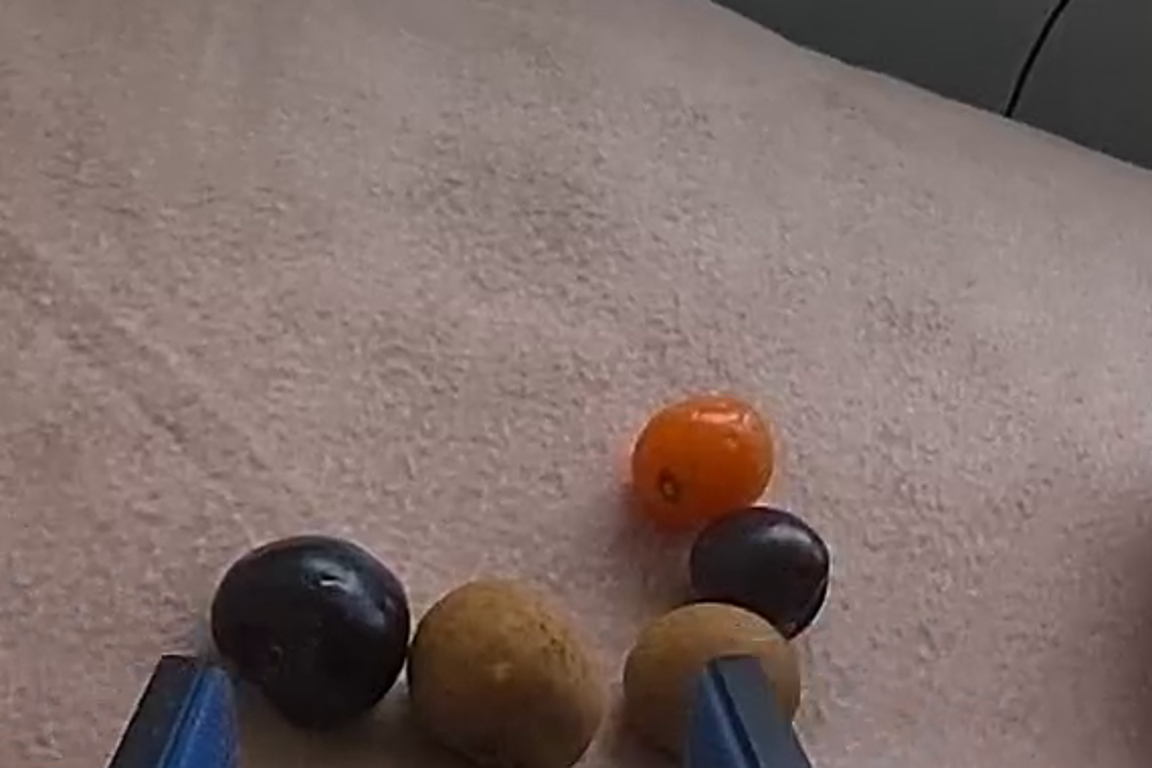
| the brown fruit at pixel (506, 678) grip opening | 3.0 cm |
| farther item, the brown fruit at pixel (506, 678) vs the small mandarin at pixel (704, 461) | the small mandarin |
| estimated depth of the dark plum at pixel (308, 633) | 16.7 cm |
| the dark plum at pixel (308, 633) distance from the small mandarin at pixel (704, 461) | 8.1 cm |
